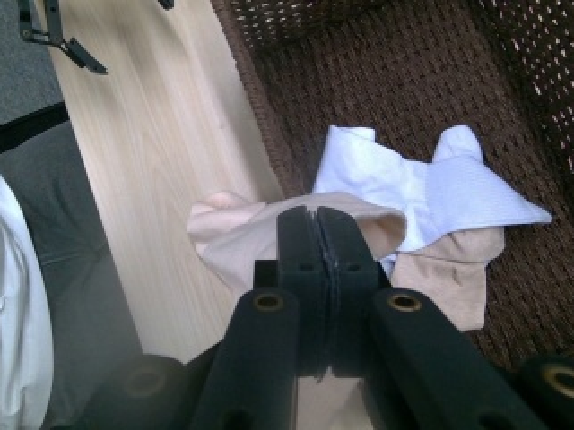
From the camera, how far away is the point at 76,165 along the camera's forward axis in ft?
1.563

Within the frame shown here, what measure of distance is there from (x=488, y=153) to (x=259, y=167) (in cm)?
22.2

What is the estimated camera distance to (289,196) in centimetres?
27.5

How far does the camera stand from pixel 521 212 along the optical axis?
331 mm

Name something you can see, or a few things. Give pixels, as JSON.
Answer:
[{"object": "beige sock", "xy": [373, 230]}]

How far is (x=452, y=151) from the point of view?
0.366 metres

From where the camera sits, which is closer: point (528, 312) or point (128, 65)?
point (528, 312)

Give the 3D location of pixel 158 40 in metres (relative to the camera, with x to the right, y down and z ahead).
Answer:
(-0.139, -0.189, 0.416)

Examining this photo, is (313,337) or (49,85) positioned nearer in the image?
(313,337)

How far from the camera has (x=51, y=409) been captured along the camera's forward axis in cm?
44.8

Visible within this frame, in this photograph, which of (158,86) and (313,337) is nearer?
(313,337)

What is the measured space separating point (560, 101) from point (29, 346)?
593 mm

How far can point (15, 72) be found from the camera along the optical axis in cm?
112.1

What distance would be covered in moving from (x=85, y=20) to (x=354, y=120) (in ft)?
1.045

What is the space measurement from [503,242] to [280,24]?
28.4cm

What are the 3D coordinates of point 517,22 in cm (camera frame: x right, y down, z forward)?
(21.5, -18.1, 36.7)

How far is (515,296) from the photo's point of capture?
36.1 centimetres

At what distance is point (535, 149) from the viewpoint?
375 millimetres
